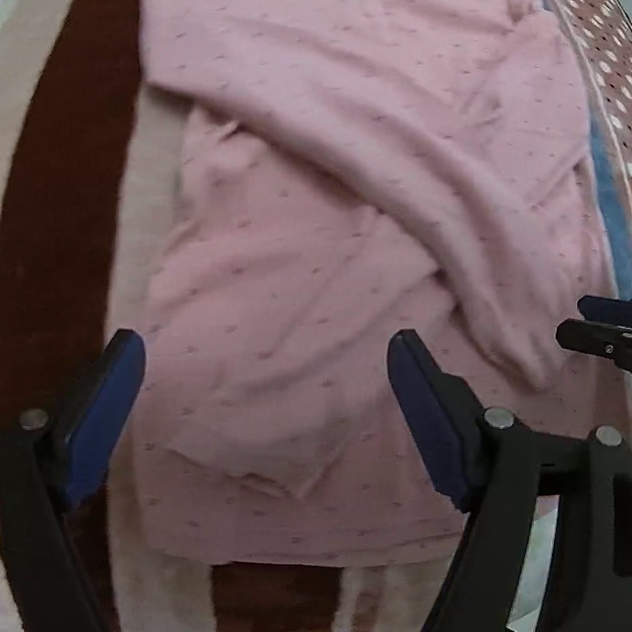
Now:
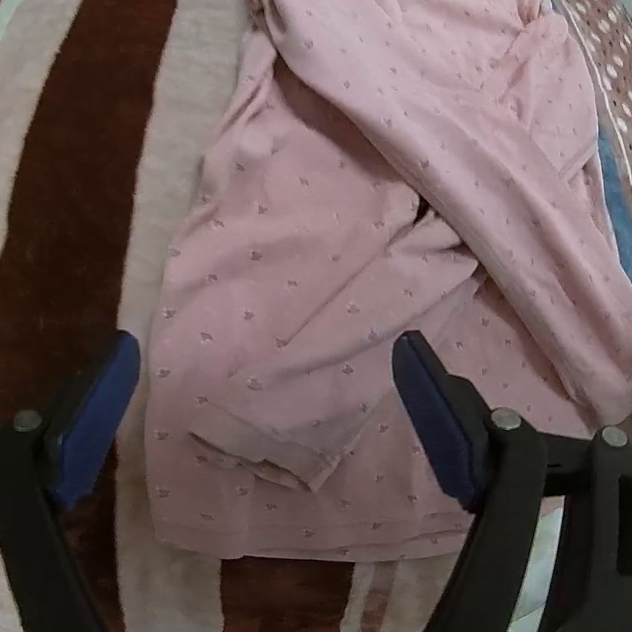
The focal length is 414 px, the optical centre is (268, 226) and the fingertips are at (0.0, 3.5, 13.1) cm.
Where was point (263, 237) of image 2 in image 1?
[244, 251]
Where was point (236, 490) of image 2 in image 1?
[223, 499]
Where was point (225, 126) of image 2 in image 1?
[204, 140]
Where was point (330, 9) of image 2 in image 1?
[308, 19]
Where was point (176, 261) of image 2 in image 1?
[159, 277]
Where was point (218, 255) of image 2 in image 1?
[200, 270]
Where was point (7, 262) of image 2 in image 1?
out of view
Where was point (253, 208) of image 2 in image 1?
[233, 222]
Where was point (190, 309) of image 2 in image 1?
[174, 324]
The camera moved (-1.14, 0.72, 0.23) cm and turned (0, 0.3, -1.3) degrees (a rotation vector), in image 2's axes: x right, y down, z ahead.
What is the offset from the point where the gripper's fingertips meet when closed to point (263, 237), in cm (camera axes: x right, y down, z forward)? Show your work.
In image 1: (244, 251)
Lens distortion: small
Corrected for the turn = (244, 251) rotated by (0, -0.3, 1.3) degrees = (241, 250)
Disparity in x = 241 − 263 = -22 px
Pixels from centre = 241 − 268 = -27 px
Depth = (focal length × move right − pixels from centre × move ahead) / disparity = (414 × (-1.14) − (-27) × 0.23) / (-22) = (-471.96 − (-6.21)) / (-22) = -465.75 / (-22) = 21.2 cm
Right of the camera = (x − centre x) × depth / focal length = (263 − 268) × 21.2 / 414 = -0.3 cm
Down from the camera = (y − centre y) × depth / focal length = (237 − 226) × 21.2 / 414 = 0.6 cm
Offset = (right, down, depth) − fingertips = (-0.3, 0.6, 21.2) − (0.0, 3.5, 13.1) = (-0.3, -2.9, 8.1) cm
Would closing now pinch that exact spot? no
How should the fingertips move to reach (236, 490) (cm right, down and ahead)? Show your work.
In image 1: (223, 499)
Lens distortion: too large to triangulate
Depth ≈ 17.2 cm
Right of the camera ≈ -1.5 cm
Down from the camera ≈ 13.0 cm
Offset = (right, down, depth) − fingertips = (-1.5, 13.0, 17.2) − (0.0, 3.5, 13.1) = (-1.5, 9.5, 4.1) cm
Would closing now pinch that exact spot? no
